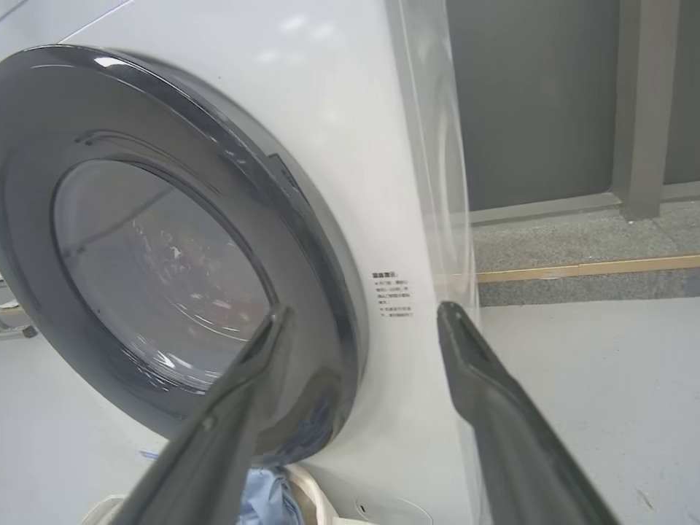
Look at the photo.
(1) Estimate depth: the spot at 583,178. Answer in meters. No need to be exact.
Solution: Depth: 1.04 m.
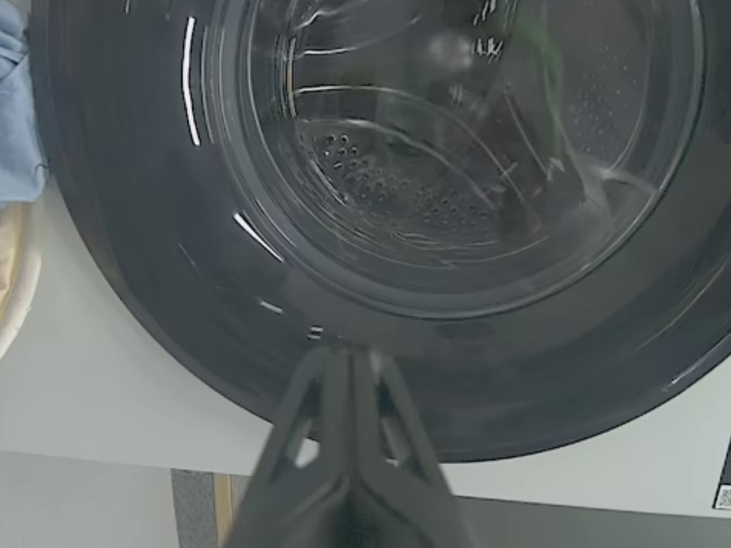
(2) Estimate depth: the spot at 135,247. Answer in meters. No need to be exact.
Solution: Depth: 0.49 m.
